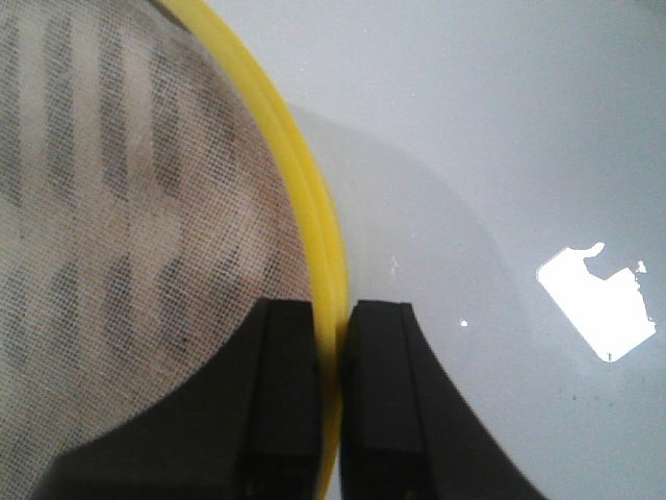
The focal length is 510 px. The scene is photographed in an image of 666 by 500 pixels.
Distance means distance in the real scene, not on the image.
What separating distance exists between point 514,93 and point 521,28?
1.12 inches

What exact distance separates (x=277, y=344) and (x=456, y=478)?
41mm

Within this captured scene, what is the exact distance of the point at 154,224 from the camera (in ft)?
0.514

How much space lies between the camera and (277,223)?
0.496 feet

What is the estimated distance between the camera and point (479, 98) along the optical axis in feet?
0.750

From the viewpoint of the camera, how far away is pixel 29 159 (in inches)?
6.32

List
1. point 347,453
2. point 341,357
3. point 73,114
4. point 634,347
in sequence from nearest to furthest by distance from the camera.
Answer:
point 347,453
point 341,357
point 73,114
point 634,347

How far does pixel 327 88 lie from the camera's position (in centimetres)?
23.5

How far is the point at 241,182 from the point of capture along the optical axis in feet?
0.500

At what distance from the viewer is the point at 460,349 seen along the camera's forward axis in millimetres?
229

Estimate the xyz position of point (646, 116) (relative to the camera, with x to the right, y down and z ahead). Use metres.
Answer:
(0.135, -0.048, 0.222)

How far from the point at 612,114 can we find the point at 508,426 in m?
0.144

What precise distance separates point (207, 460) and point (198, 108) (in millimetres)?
112

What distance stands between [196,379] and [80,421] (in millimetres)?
97

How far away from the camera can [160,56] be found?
15.0 centimetres

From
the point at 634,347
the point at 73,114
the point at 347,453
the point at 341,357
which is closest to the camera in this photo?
the point at 347,453

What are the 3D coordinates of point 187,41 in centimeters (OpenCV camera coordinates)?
(-4.2, -5.3, 14.7)

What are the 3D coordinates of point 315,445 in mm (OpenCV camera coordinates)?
(-3, 31, 73)

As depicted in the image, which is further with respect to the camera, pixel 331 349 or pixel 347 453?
pixel 331 349

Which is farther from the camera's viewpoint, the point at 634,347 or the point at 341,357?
the point at 634,347

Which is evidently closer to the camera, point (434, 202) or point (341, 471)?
point (341, 471)

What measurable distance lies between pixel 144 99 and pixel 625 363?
218mm

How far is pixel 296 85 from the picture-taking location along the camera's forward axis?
236mm
